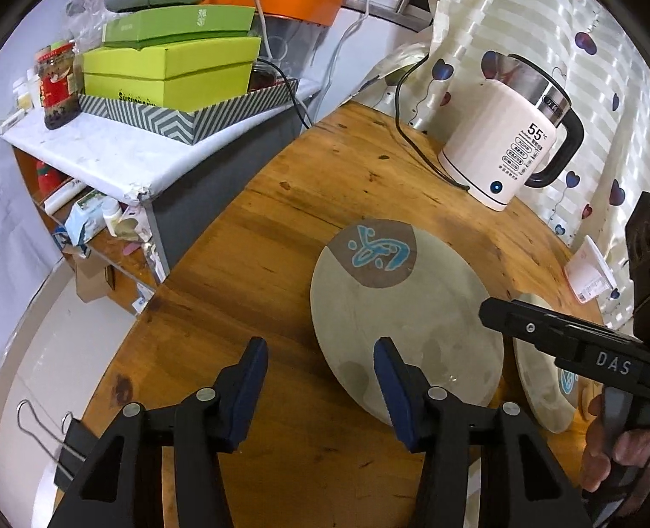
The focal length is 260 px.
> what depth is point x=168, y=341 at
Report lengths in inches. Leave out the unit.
4.5
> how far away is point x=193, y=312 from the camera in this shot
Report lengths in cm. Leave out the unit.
12.8
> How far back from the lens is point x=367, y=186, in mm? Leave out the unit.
247
